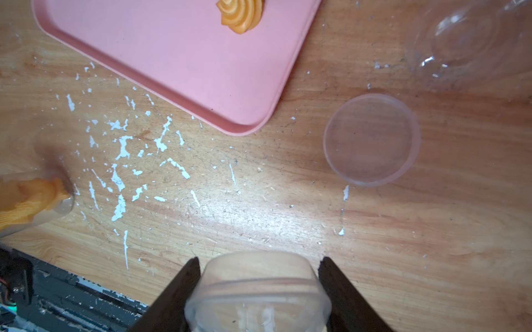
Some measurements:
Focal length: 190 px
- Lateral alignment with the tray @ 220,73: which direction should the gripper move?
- left
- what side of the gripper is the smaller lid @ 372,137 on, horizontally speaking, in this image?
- right
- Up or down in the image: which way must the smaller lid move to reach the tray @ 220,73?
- up
